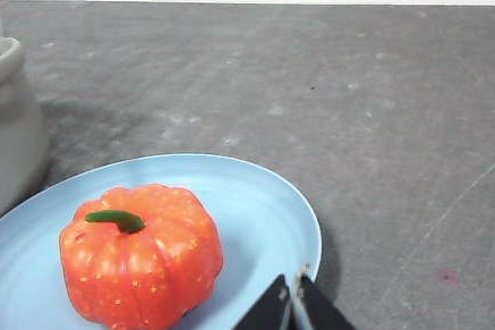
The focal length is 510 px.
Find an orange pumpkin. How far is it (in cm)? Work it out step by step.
Location: (141, 250)
Edges: (63, 269), (221, 251)
Apparent span = √((221 - 63)² + (269 - 251)²) = 159 px
Real span ≈ 7.5 cm
Distance = focal length · real span / apparent span = 510 · 7.5 / 159 = 24.1 cm
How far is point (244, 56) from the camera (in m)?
0.585
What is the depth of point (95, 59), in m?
0.603
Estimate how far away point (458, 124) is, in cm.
42.6
